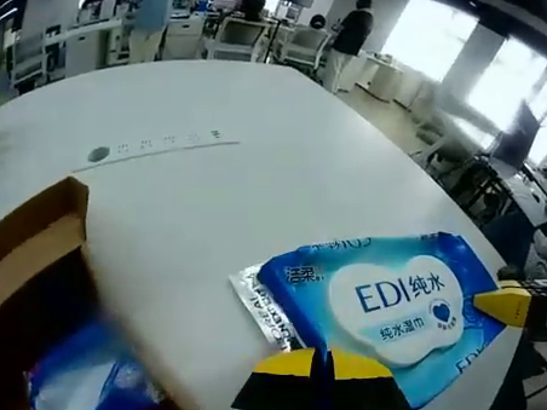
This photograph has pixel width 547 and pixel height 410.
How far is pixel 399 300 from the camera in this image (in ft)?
0.410

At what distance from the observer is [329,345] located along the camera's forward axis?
106 millimetres

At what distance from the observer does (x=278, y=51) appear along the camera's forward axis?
8.528ft

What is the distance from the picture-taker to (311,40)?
7.848 ft

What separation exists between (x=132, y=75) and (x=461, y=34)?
4355mm

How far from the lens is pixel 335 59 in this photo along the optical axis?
263.4 centimetres

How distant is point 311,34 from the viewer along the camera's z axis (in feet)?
7.604

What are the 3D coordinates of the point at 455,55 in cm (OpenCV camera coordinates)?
(261.0, -246.6, 268.9)

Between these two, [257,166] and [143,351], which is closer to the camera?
[143,351]

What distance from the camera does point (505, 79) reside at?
2.160m

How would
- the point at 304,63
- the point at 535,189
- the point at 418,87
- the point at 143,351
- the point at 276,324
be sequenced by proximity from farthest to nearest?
the point at 418,87, the point at 304,63, the point at 535,189, the point at 276,324, the point at 143,351

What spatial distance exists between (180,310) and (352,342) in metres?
0.172

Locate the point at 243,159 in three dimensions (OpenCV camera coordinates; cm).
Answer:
(-4.9, -7.4, 40.9)

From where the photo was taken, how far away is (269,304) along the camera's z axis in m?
0.242

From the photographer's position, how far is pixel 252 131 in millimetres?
482

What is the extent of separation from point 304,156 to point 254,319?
0.313m

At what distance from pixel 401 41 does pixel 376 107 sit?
161.2 centimetres

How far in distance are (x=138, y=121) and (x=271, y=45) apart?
115.50 inches

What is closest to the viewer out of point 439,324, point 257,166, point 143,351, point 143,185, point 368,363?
point 368,363

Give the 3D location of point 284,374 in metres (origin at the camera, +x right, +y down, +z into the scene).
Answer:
(0.002, 0.063, 0.081)

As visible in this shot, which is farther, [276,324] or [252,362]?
[276,324]

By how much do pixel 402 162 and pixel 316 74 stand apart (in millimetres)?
2760

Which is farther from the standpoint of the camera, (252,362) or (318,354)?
(252,362)
